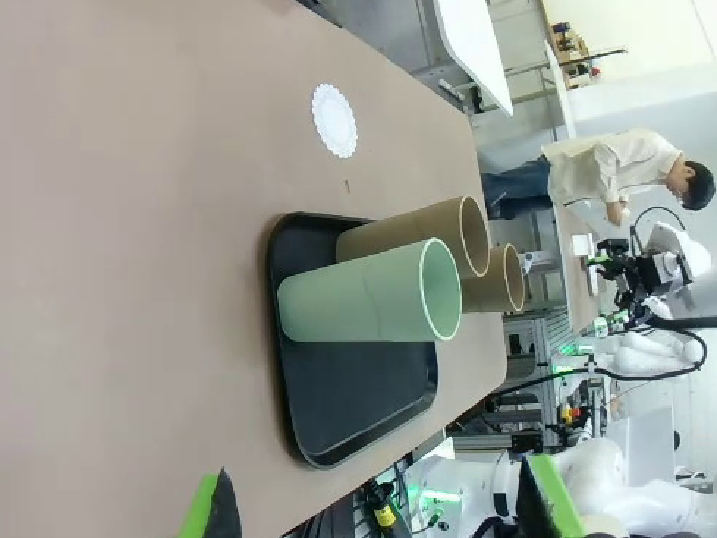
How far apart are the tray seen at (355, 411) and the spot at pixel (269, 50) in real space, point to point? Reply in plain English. About 418 millimeters apart.
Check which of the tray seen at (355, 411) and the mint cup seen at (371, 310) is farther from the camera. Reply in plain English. The tray lies farther out.
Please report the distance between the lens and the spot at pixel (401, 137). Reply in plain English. It's 805 millimeters away.
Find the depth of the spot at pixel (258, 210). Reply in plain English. Close to 502 millimeters.
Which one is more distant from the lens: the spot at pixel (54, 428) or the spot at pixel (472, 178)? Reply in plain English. the spot at pixel (472, 178)
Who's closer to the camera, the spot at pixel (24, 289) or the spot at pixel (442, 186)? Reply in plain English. The spot at pixel (24, 289) is closer.
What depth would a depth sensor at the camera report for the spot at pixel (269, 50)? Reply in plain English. I'd say 548 millimeters.
